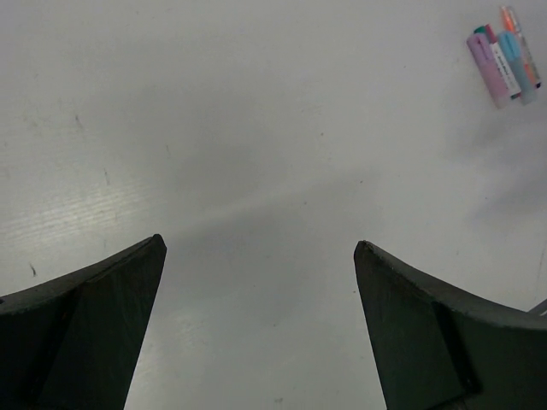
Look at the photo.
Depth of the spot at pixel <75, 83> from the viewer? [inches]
Approx. 12.5 in.
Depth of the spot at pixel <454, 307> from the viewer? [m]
Approx. 0.077 m.
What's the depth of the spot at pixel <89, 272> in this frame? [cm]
Approx. 10.2 cm.
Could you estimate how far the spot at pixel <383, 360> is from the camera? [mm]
Approx. 113 mm.
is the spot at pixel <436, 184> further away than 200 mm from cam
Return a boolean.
True
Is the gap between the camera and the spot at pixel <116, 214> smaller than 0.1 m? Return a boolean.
False
